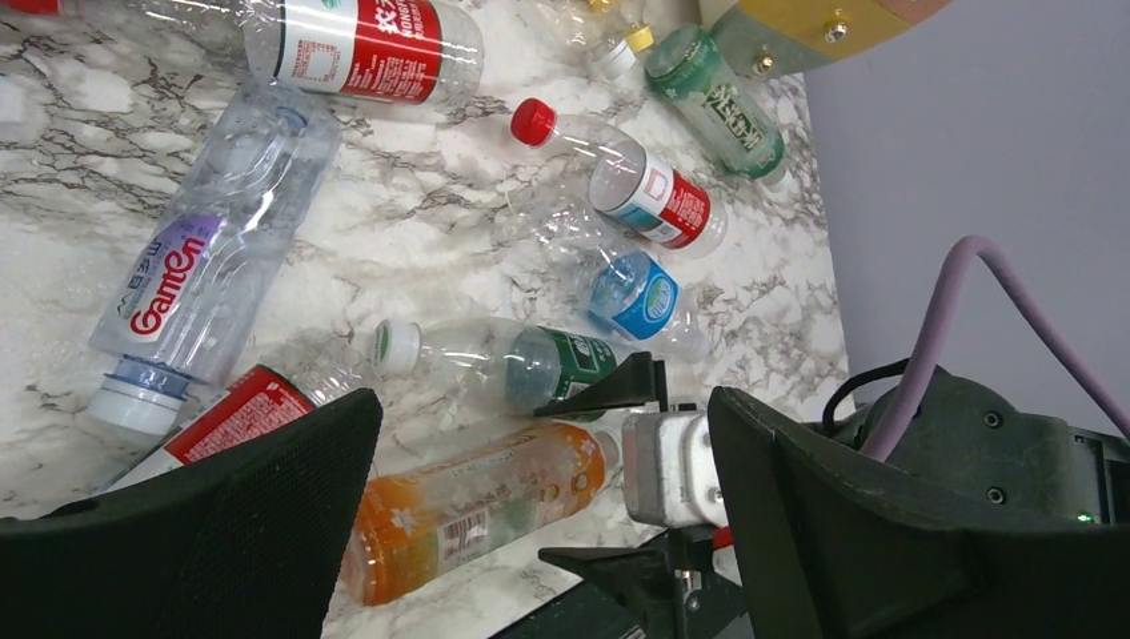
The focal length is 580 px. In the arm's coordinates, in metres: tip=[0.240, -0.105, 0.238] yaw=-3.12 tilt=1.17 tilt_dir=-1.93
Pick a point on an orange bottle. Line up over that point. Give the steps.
Orange bottle: pixel (467, 513)
Where the gripper would land: (277, 405)
Gap right in the picture: about 0.087 m
Gap up in the picture: about -0.060 m
Picture right, in the arm's axes = (cos(yaw), sin(yaw)) = (cos(-3.12), sin(-3.12)) = (-1.000, -0.022)
Picture up, in the arm's axes = (-sin(yaw), cos(yaw)) = (0.022, -1.000)
Move = gap right * picture right + gap up * picture up = 0.087 * (-1.000, -0.022) + (-0.060) * (0.022, -1.000) = (-0.088, 0.058) m
Goal = tip + move = (0.240, -0.105) + (-0.088, 0.058) = (0.152, -0.047) m
Length of the move = sqrt((-0.088)^2 + 0.058^2) = 0.105 m
Lined up to begin with (within 0.02 m)? 0.105 >= 0.02, so no
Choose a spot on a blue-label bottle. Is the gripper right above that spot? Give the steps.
Blue-label bottle: pixel (645, 296)
Where the gripper would land: (277, 405)
Gap right in the picture: about 0.247 m
Gap up in the picture: about 0.087 m
Picture right, in the arm's axes = (cos(yaw), sin(yaw)) = (cos(-3.12), sin(-3.12)) = (-1.000, -0.022)
Picture up, in the arm's axes = (-sin(yaw), cos(yaw)) = (0.022, -1.000)
Move = gap right * picture right + gap up * picture up = 0.247 * (-1.000, -0.022) + 0.087 * (0.022, -1.000) = (-0.245, -0.092) m
Goal = tip + move = (0.240, -0.105) + (-0.245, -0.092) = (-0.005, -0.197) m
Length of the move = sqrt((-0.245)^2 + (-0.092)^2) = 0.262 m
Lined up (within 0.02 m)? 0.262 >= 0.02, so no
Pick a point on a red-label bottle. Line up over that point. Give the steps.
Red-label bottle: pixel (380, 48)
Where the gripper would land: (277, 405)
Gap right in the picture: about 0.022 m
Gap up in the picture: about 0.197 m
Picture right, in the arm's axes = (cos(yaw), sin(yaw)) = (cos(-3.12), sin(-3.12)) = (-1.000, -0.022)
Picture up, in the arm's axes = (-sin(yaw), cos(yaw)) = (0.022, -1.000)
Move = gap right * picture right + gap up * picture up = 0.022 * (-1.000, -0.022) + 0.197 * (0.022, -1.000) = (-0.018, -0.197) m
Goal = tip + move = (0.240, -0.105) + (-0.018, -0.197) = (0.222, -0.302) m
Length of the move = sqrt((-0.018)^2 + (-0.197)^2) = 0.198 m
Lined up to begin with (within 0.02 m)? 0.198 >= 0.02, so no
